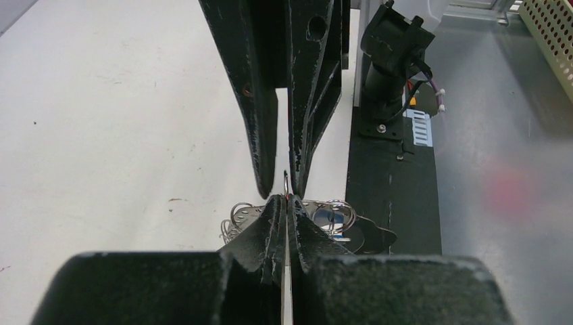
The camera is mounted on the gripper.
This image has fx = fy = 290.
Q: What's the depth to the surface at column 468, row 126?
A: Around 48.1 centimetres.
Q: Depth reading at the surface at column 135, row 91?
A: Around 49.8 centimetres.
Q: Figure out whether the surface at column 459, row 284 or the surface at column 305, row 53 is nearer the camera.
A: The surface at column 459, row 284.
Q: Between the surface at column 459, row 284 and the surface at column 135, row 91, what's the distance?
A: Around 56.4 centimetres.
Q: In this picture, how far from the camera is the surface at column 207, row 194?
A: Around 40.7 centimetres.
